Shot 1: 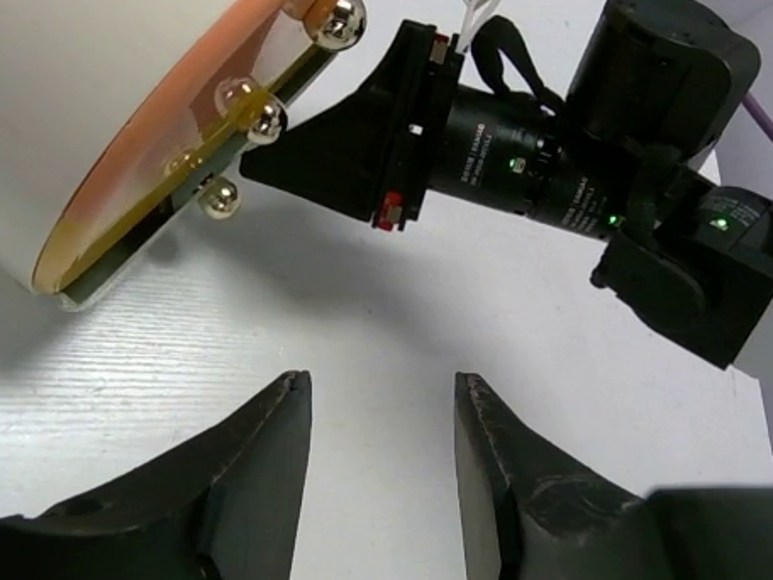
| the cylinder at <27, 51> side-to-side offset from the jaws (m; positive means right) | -0.09 |
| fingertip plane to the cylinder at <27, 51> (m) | 0.08 |
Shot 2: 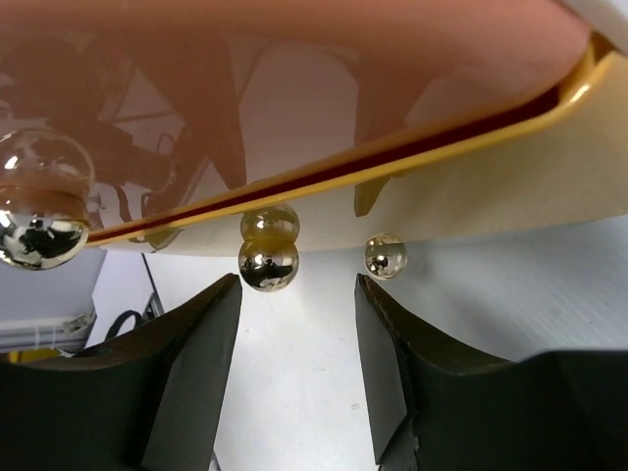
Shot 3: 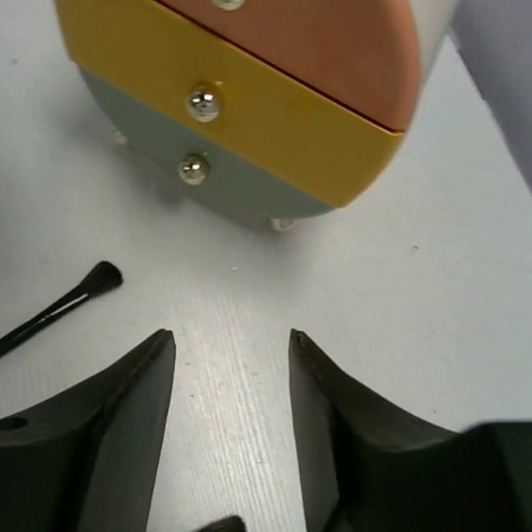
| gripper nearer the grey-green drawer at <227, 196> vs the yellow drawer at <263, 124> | yellow drawer |
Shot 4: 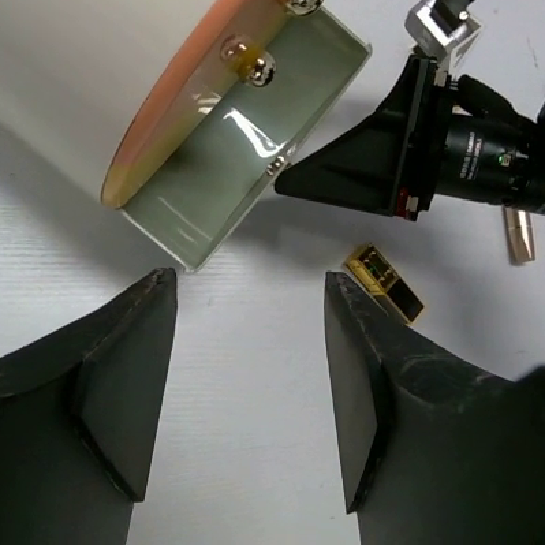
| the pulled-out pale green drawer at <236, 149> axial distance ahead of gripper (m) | 0.18 |
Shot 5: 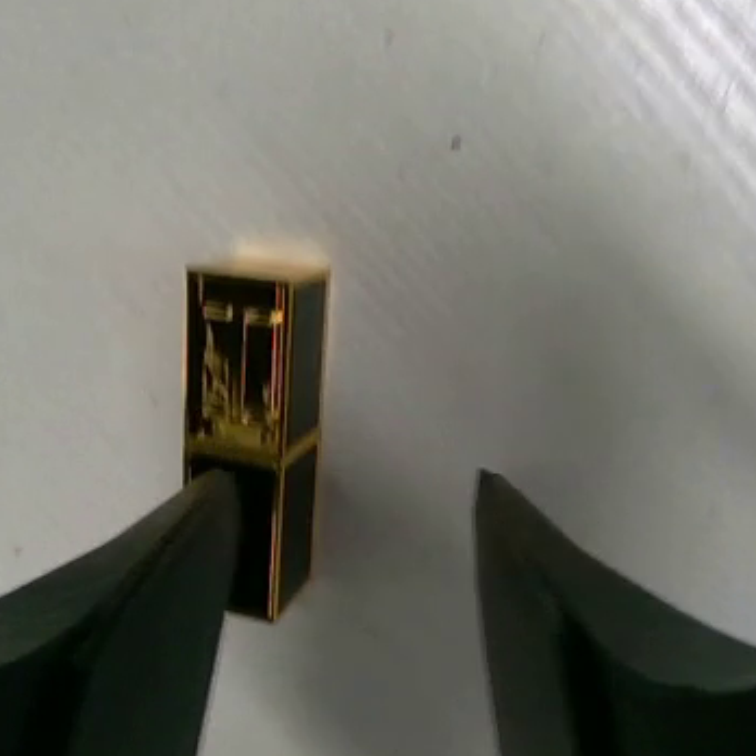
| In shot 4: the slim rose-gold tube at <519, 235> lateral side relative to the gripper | right |
